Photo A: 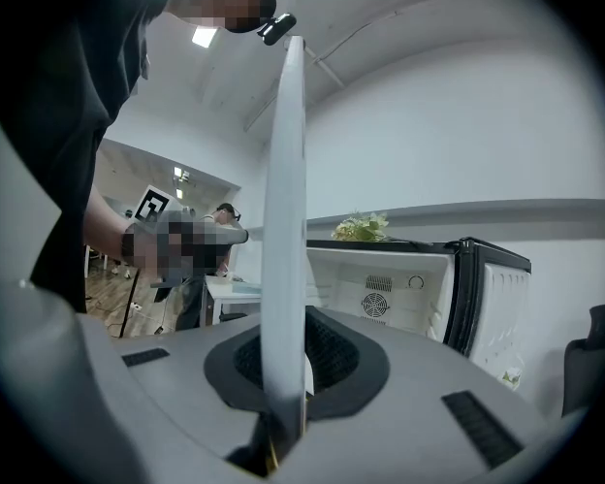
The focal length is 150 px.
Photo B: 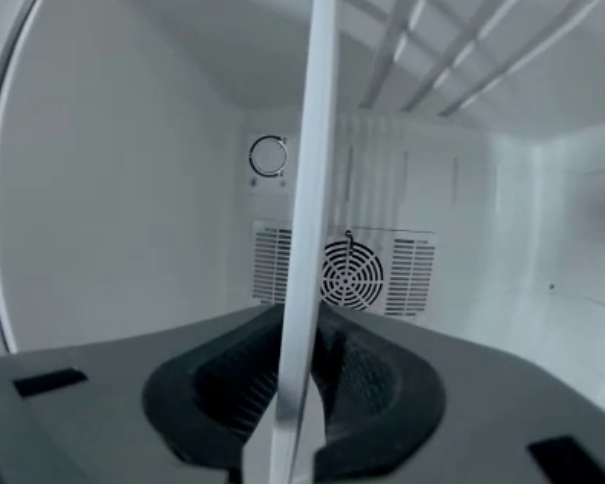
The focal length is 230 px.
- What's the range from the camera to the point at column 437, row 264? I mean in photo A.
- Roughly 0.26 meters.
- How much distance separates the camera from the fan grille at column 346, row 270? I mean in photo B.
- The depth is 0.26 meters.
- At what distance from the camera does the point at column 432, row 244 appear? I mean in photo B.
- The depth is 0.25 meters.
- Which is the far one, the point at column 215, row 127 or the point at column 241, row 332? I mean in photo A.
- The point at column 215, row 127 is farther.
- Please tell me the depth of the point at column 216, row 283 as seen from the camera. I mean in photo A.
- 1.50 meters from the camera.
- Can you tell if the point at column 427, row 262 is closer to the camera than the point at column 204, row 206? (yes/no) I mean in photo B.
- No.
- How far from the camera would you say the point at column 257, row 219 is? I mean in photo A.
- The depth is 1.94 meters.
